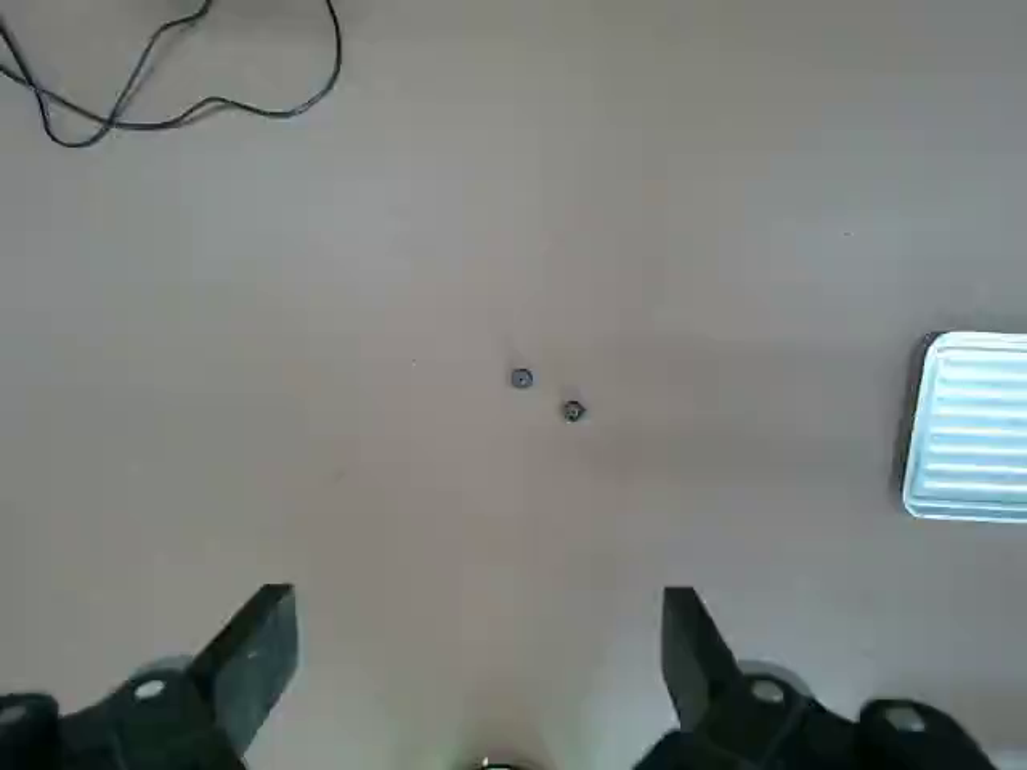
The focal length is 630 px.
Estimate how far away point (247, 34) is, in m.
0.589
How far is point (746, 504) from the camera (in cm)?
66.7
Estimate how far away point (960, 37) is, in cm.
57.7
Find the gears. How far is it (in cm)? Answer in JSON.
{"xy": [522, 379], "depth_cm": 64.6}
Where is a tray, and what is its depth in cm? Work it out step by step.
Pixel: (971, 425)
Edges: (960, 332), (960, 520)
Span in the image = 520 - 332 = 188 px
True span ≈ 20.0 cm
Depth = focal length * true span / span in the image = 630 * 20.0 / 188 = 67.0 cm
